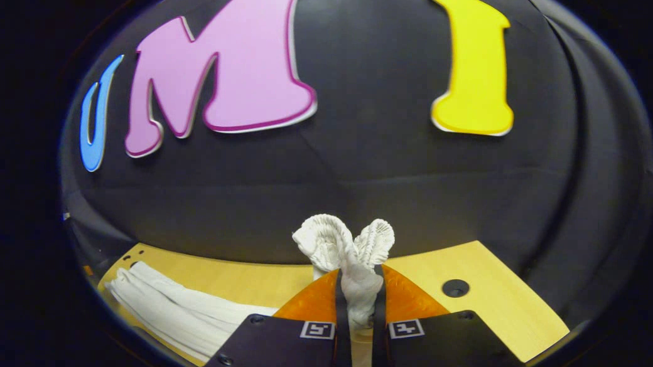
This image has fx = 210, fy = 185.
Of the spot at pixel (422, 251) and the spot at pixel (462, 263), the more distant from the viewpoint is the spot at pixel (422, 251).
Looking at the spot at pixel (262, 54) and the spot at pixel (406, 202), what sits nearer the lens is the spot at pixel (262, 54).
The z-distance from the camera to the spot at pixel (284, 131) is 0.291 m.
